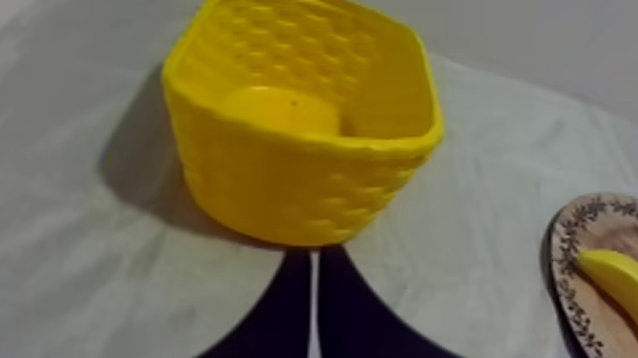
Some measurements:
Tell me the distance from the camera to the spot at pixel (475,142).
about 55.5 centimeters
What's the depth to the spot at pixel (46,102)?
about 42.9 centimeters
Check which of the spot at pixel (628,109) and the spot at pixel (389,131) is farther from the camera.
the spot at pixel (628,109)
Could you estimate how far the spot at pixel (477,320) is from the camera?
about 36.7 centimeters
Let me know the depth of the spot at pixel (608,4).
about 62.8 centimeters
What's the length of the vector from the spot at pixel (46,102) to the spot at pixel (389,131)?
about 31.7 centimeters
